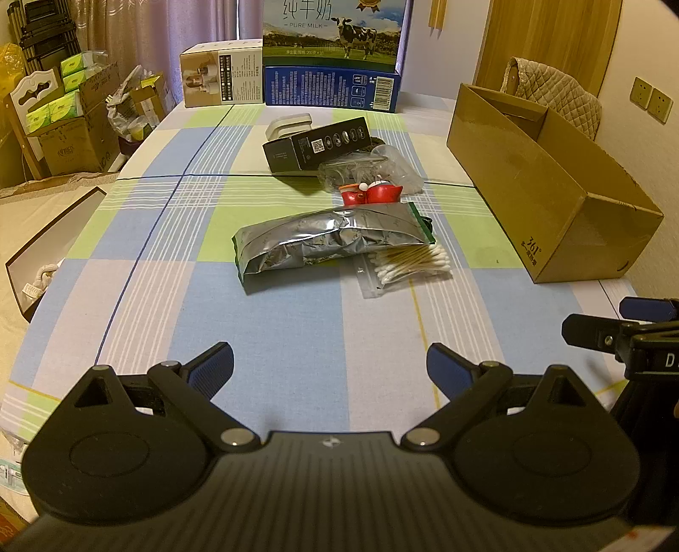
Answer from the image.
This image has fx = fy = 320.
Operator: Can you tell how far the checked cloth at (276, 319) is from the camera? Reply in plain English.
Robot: About 27.1 centimeters from the camera.
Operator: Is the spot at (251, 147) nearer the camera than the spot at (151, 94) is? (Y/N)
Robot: Y
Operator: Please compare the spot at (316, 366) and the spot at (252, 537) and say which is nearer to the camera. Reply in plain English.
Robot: It looks like the spot at (252, 537) is nearer.
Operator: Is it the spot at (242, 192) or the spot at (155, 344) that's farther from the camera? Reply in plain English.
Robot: Farther: the spot at (242, 192)
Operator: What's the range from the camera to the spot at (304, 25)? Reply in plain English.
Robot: 47.5 centimeters.
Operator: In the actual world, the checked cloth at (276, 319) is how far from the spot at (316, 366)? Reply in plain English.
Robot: That's roughly 5.6 centimeters.
